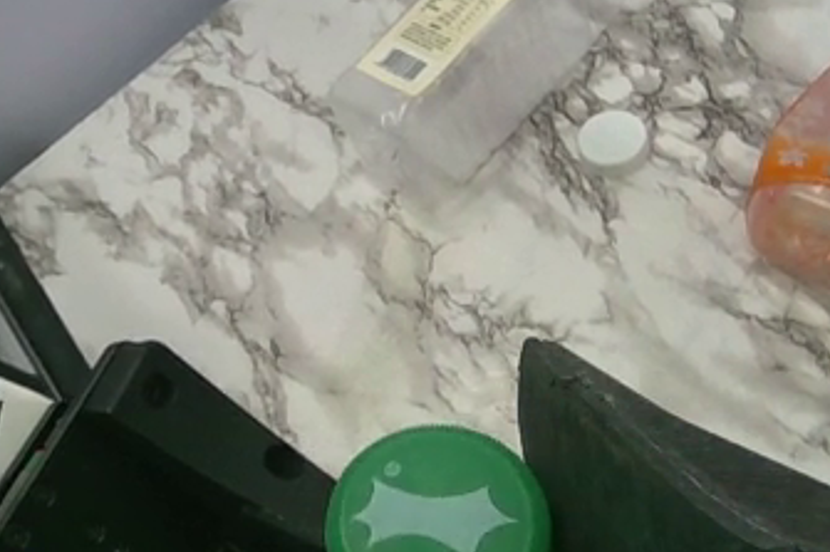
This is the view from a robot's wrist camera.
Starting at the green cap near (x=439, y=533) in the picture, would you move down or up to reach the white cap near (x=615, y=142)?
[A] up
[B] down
A
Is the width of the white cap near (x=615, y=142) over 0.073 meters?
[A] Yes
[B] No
B
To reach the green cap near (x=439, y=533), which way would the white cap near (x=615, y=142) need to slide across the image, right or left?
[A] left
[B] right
A
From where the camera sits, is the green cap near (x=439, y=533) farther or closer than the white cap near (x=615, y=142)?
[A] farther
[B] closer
B
